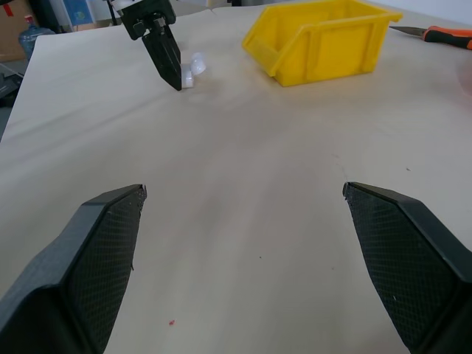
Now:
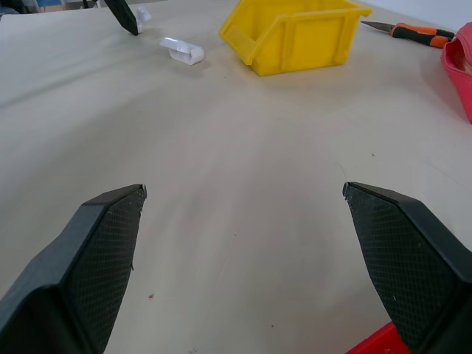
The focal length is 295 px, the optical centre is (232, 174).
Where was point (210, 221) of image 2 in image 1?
[232, 242]
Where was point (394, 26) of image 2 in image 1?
[426, 30]
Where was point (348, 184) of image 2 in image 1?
on the gripper
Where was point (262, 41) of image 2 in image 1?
[286, 52]
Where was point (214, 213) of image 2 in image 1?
[236, 233]
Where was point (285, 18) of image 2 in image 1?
[310, 28]
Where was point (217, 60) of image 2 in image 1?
[239, 71]
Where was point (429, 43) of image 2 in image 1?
[466, 46]
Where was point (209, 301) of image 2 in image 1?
[230, 330]
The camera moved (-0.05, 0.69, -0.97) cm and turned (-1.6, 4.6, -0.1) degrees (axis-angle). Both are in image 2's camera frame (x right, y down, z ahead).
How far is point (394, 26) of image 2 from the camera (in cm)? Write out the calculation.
Match in image 1: (426, 30)
Lens distortion: small
Without the rotation = (426, 30) rotated by (1.6, -4.6, 0.1) degrees = (396, 27)
Disparity in x = 396 - 394 = 2 px, too small to triangulate
Estimated depth: about 54.5 cm
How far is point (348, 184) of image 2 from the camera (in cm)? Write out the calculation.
Match in image 1: it moves with the camera, so can't triangulate
Estimated depth: about 10.3 cm
